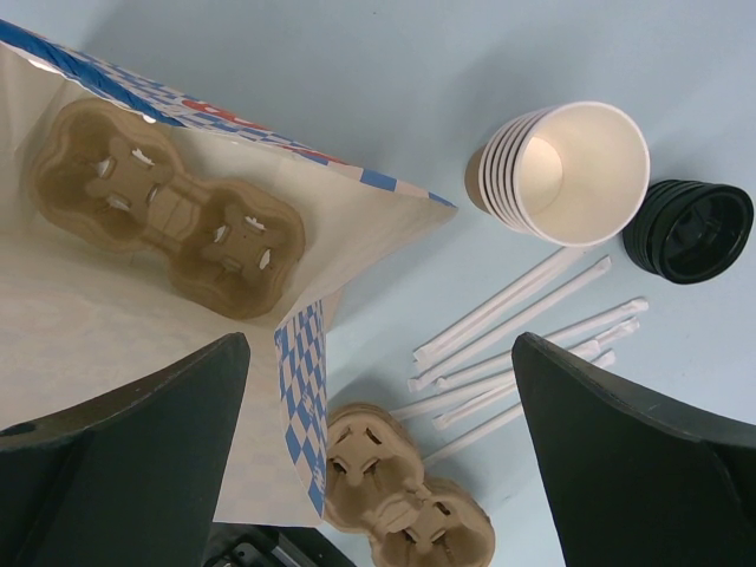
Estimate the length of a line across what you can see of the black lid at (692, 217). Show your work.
True size ≈ 8.3 cm
Opposite edges: (664, 276), (710, 183)
Apparent size = √((710 − 664)² + (276 − 183)²) = 104 px
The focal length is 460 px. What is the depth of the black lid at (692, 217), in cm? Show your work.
Distance from the camera = focal length × true size / apparent size = 460 × 8.3 / 104 = 36.7 cm
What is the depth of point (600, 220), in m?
0.312
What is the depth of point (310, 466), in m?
0.185
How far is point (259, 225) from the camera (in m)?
0.413
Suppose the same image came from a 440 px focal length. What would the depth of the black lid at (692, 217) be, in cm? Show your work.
Distance from the camera = focal length × true size / apparent size = 440 × 8.3 / 104 = 35.1 cm
